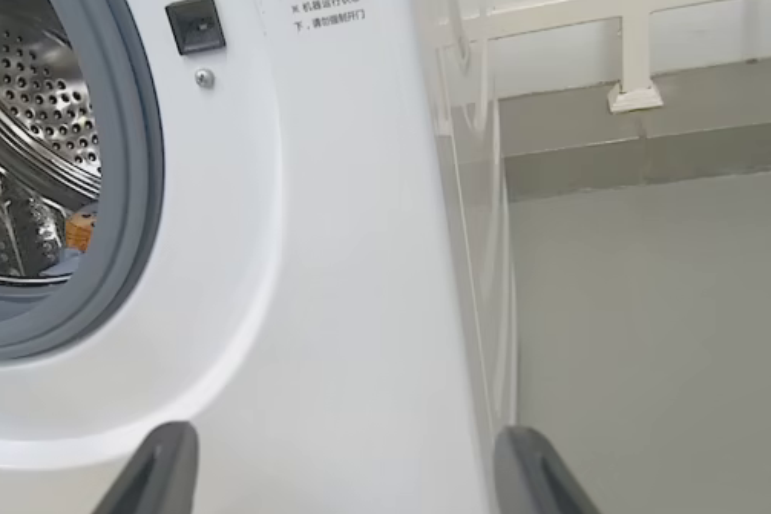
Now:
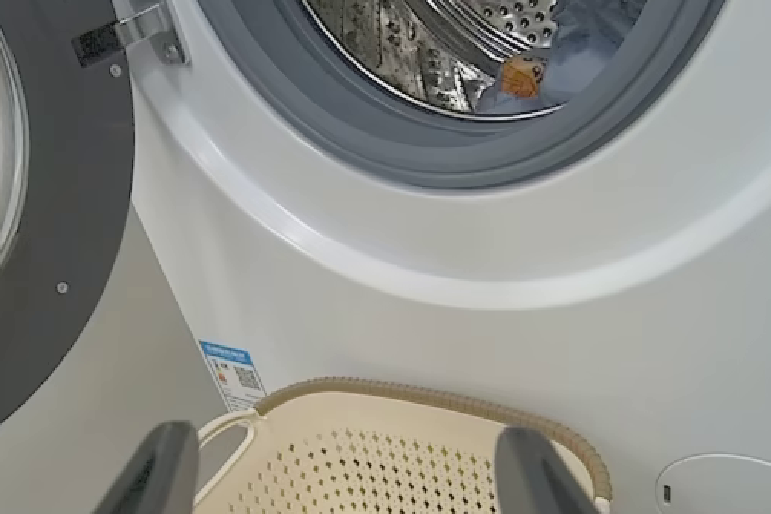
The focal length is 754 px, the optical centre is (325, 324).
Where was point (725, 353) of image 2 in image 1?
[270, 471]
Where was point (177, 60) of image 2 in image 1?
out of view
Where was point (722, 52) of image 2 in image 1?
[177, 223]
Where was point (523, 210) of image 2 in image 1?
[74, 371]
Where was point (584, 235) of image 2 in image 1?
[132, 385]
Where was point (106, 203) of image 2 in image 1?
out of view
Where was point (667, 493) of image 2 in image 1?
out of view
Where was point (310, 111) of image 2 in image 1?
out of view
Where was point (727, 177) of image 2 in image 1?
[219, 323]
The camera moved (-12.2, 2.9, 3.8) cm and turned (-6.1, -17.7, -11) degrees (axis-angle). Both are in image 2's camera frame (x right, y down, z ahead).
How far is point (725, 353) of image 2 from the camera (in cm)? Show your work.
Match in image 1: (270, 471)
Lens distortion: small
Without the rotation = (270, 471) rotated by (6.1, 17.7, 11) degrees = (484, 400)
Parallax in x = 484 - 725 = -241 px
Pixels from centre = 484 - 325 = 159 px
Depth = (focal length * move right - pixels from centre * move ahead) / parallax = (754 * (-12.2) - 159 * 3.8) / (-241) = (-9198.8 - 604.2) / (-241) = -9803 / (-241) = 40.7 cm
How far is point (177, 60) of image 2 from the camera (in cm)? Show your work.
Match in image 1: out of view, so can't triangulate
Depth by eye ~ 51.6 cm
